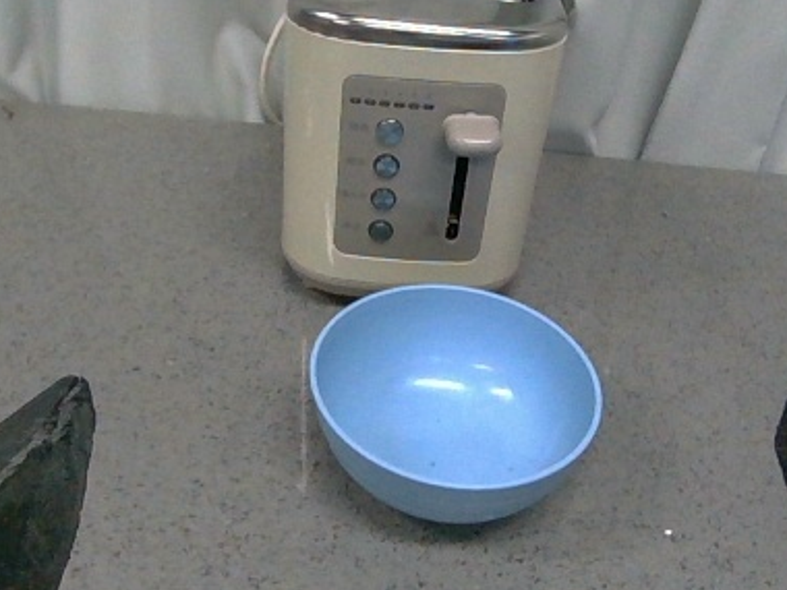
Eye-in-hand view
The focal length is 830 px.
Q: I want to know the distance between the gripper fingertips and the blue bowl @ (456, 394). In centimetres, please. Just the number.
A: 34.5
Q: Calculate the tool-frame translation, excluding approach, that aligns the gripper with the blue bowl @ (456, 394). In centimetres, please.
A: right 4.6, then down 21.6
